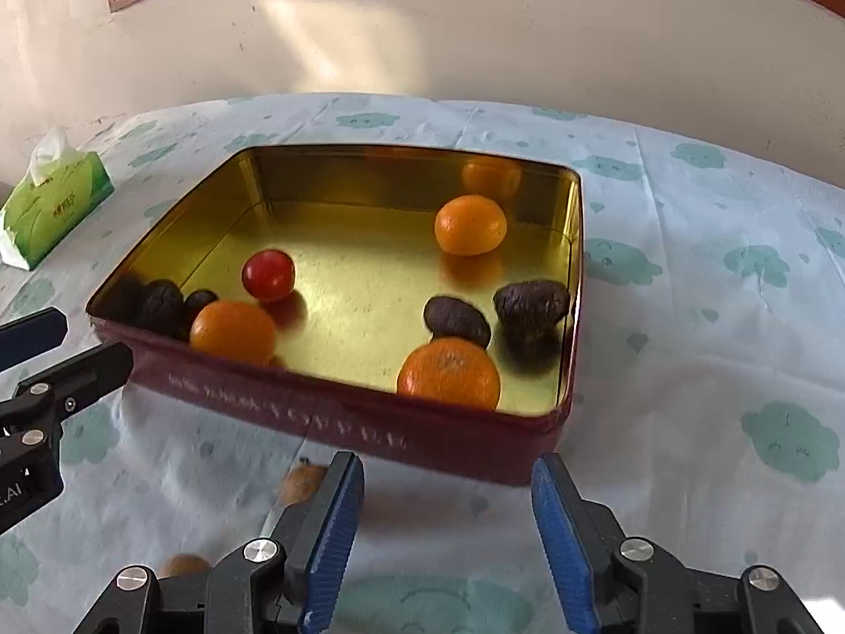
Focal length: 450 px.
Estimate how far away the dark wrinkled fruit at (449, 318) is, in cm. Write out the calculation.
Physical span: about 2.9 cm
Edges: (424, 313), (489, 327)
Span in pixels = sqrt((489 - 424)^2 + (327 - 313)^2) = 66 px
Distance from the camera = focal length * physical span / span in pixels = 450 * 2.9 / 66 = 19.8 cm
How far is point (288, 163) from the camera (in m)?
0.28
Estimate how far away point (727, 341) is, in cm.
21.7
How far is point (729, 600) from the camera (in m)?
0.06
